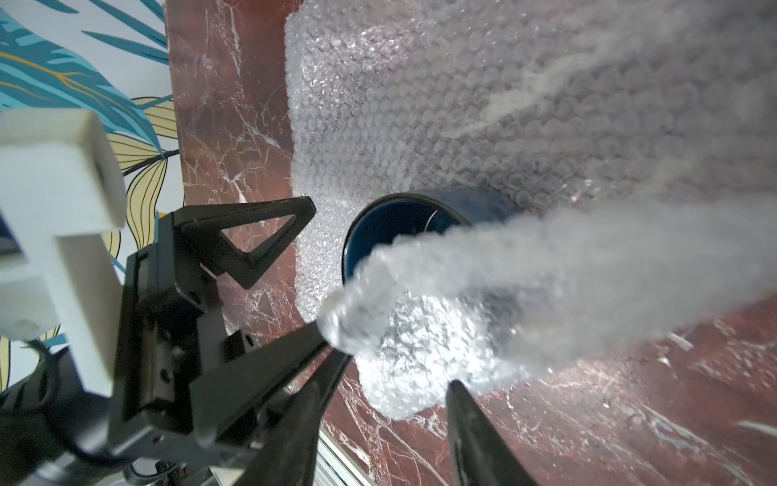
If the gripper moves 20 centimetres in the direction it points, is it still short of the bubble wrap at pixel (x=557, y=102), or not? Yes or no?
No.

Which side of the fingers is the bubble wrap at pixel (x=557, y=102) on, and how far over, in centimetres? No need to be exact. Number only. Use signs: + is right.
+9

